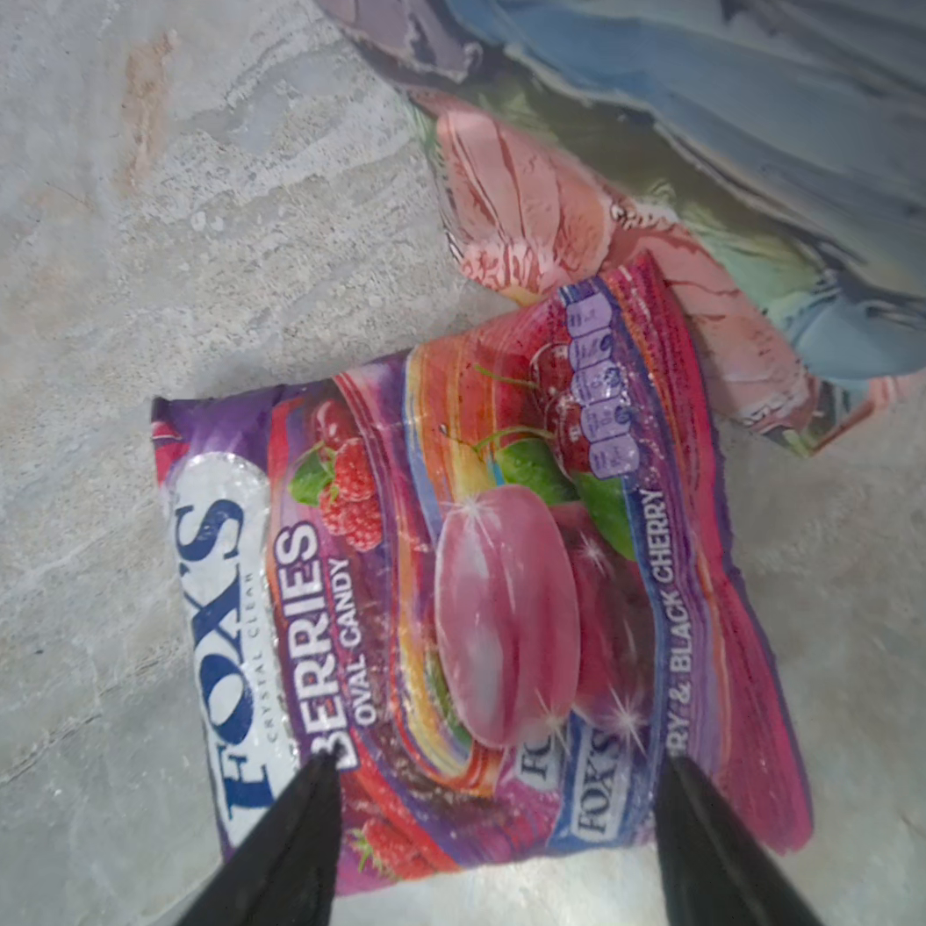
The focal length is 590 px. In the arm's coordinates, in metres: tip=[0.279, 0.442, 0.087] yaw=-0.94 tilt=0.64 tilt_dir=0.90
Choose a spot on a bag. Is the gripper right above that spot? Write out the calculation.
Bag: pixel (465, 603)
Going straight down, the gripper lands at: (523, 728)
Gap right in the image ≈ -0.013 m
Gap up in the image ≈ 0.025 m
Image right, in the arm's axes = (cos(yaw), sin(yaw)) = (cos(-0.94), sin(-0.94)) = (0.590, -0.808)
Image up, in the arm's axes = (-sin(yaw), cos(yaw)) = (0.808, 0.590)
Move = gap right · image right + gap up · image up = -0.013 · (0.590, -0.808) + 0.025 · (0.808, 0.590) = (0.013, 0.025) m
Goal = tip + move = (0.279, 0.442) + (0.013, 0.025) = (0.292, 0.467) m
Distance to move = √(0.013² + 0.025²) = 0.028 m
Lined up (within 0.02 m)? 0.028 ≥ 0.02, so no
